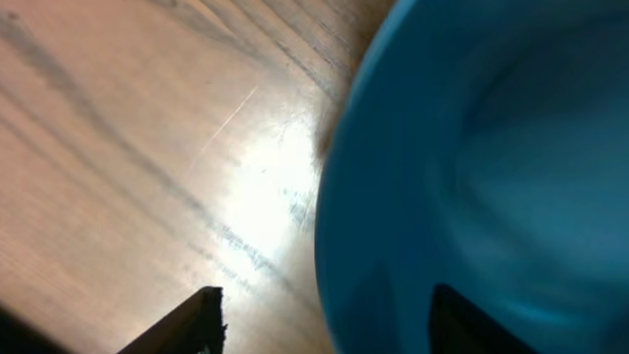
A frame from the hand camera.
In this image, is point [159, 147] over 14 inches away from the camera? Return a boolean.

False

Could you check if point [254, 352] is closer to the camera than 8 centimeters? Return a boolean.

False

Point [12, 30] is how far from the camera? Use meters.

I'd estimate 0.143 meters.

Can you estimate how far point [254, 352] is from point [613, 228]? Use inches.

Around 6.2 inches, point to point.

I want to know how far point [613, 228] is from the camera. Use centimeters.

Estimated at 12.6 centimeters.

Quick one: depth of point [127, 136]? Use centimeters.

The depth is 15.1 centimeters.

